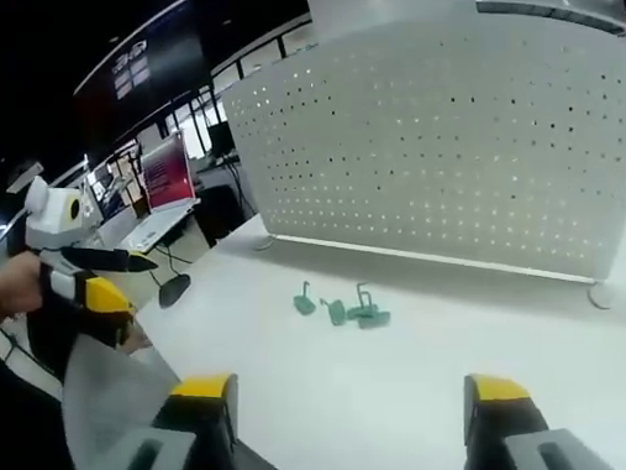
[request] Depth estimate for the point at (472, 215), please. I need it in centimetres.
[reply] 32.3
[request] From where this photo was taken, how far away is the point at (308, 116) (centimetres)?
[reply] 40.2
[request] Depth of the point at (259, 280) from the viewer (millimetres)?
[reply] 503
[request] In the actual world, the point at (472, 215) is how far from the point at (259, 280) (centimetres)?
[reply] 39.4
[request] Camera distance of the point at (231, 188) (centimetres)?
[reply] 267.2
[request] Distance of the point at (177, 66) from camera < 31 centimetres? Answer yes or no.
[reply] no
